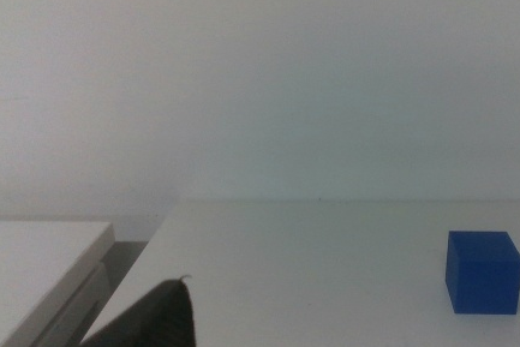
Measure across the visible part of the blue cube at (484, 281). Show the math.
True size ~ 6.9 cm
Edge pixels: (484, 232), (484, 313)
Size in pixels = 313 - 232 = 81 px
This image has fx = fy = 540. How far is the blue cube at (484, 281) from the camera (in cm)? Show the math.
Depth = focal length * true size / size in pixels = 540 * 6.9 / 81 = 46.0 cm
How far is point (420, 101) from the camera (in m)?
0.610
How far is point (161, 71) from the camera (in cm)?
59.9
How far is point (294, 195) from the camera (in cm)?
65.3
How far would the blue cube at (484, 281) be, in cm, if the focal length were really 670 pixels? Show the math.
Depth = focal length * true size / size in pixels = 670 * 6.9 / 81 = 57.1 cm
